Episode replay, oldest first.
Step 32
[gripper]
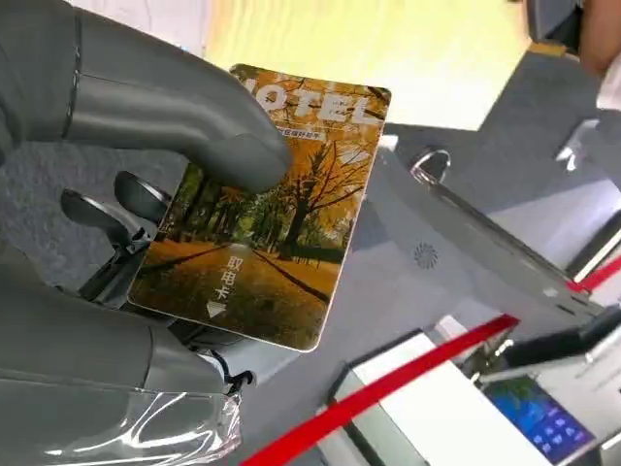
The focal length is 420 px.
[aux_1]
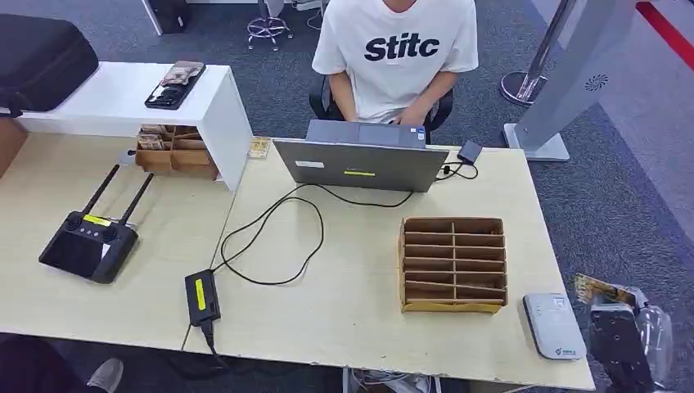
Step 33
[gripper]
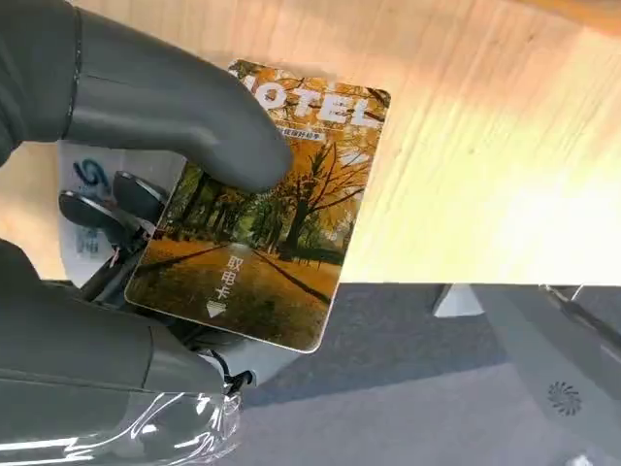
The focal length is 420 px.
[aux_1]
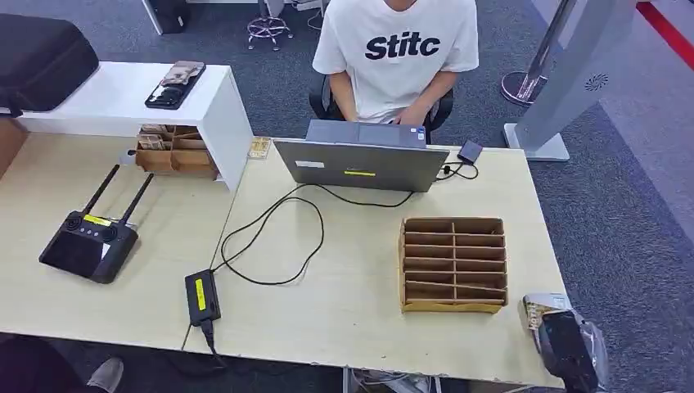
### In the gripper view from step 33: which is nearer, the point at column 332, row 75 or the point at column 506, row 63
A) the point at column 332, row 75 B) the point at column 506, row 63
A) the point at column 332, row 75

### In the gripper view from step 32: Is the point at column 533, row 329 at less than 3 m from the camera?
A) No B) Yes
B) Yes

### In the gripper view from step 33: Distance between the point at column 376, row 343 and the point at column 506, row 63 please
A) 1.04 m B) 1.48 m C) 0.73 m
B) 1.48 m

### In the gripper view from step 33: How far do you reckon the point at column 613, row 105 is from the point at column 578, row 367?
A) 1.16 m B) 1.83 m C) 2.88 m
A) 1.16 m

